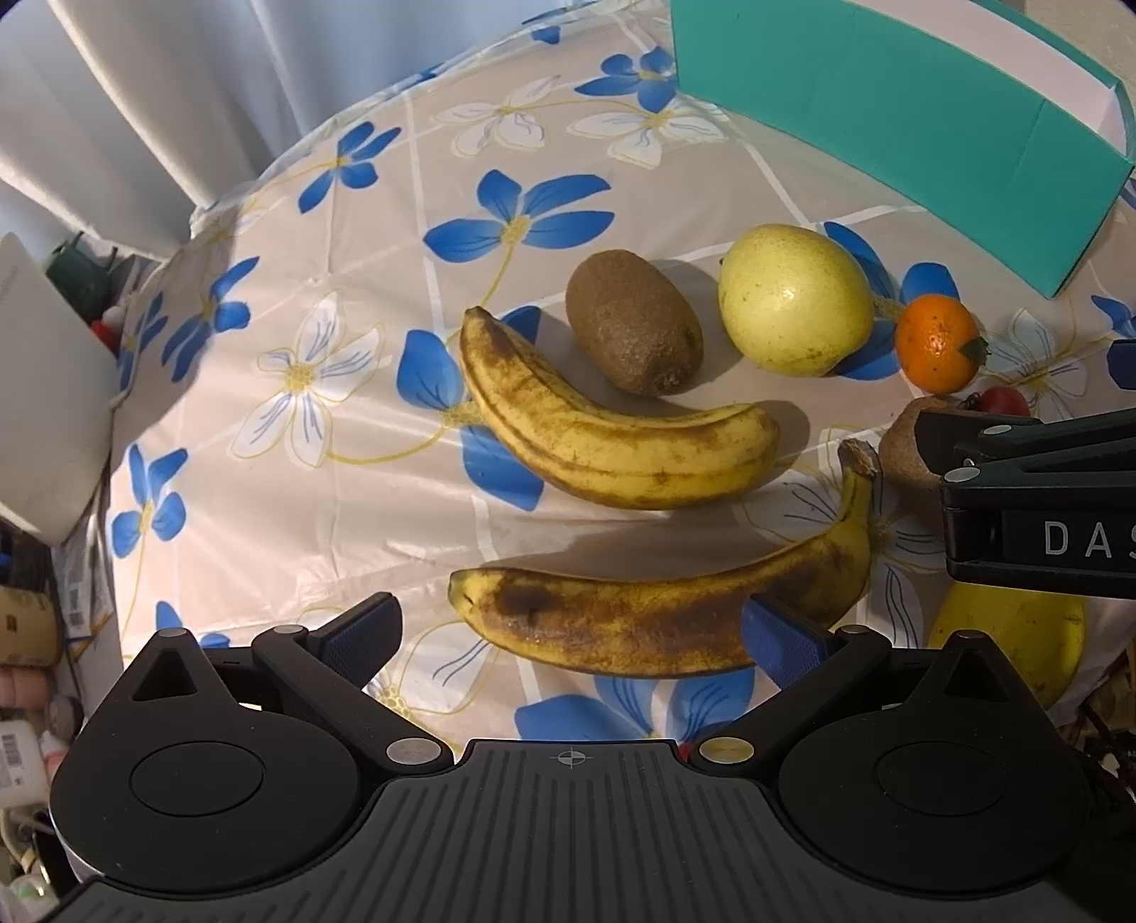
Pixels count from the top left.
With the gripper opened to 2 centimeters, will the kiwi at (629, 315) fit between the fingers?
No.
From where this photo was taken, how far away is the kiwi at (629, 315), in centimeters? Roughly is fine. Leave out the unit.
19
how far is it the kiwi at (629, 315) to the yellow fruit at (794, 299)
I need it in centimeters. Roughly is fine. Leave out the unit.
6
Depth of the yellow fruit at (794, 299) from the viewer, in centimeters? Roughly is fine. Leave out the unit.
17
